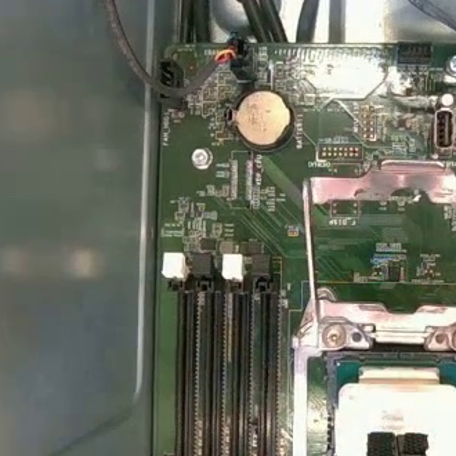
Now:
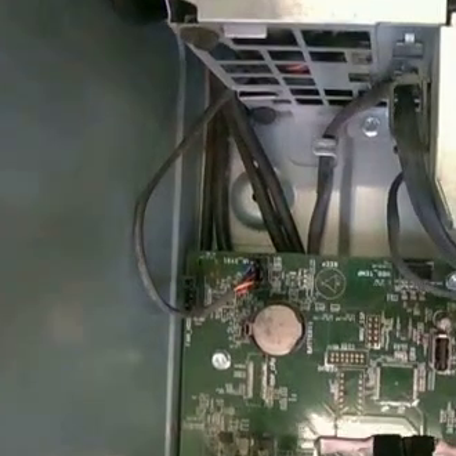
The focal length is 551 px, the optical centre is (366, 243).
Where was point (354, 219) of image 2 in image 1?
[345, 18]
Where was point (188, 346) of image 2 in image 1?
[166, 145]
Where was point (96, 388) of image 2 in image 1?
[54, 105]
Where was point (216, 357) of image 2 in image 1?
[196, 154]
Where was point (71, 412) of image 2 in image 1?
[21, 101]
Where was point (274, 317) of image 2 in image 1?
[259, 103]
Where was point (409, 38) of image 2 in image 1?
out of view
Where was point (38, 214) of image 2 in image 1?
out of view
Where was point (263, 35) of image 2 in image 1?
out of view
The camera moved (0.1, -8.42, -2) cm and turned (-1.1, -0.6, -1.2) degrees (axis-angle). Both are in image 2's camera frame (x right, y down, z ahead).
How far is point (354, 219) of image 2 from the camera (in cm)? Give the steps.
Match in image 1: (345, 18)
Lens distortion: small
With the camera's turn undone = (345, 18) rotated by (1.1, 0.6, 1.2) degrees = (355, 5)
Shift in y = 5 - 219 = -214 px
Pixels from centre = 5 - 243 = -238 px
Depth = (focal length * move down - pixels from centre * move ahead) / shift = (551 * (-8.42) - (-238) * (-2)) / (-214) = (-4639.42 - 476) / (-214) = -5115.42 / (-214) = 23.9 cm
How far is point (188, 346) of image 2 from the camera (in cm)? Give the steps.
Match in image 1: (166, 145)
Lens distortion: small
With the camera's turn undone = (166, 145) rotated by (1.1, 0.6, 1.2) degrees = (174, 130)
Shift in y = 130 - 346 = -216 px
Pixels from centre = 130 - 243 = -113 px
Depth = (focal length * move down - pixels from centre * move ahead) / shift = (551 * (-8.42) - (-113) * (-2)) / (-216) = (-4639.42 - 226) / (-216) = -4865.42 / (-216) = 22.5 cm
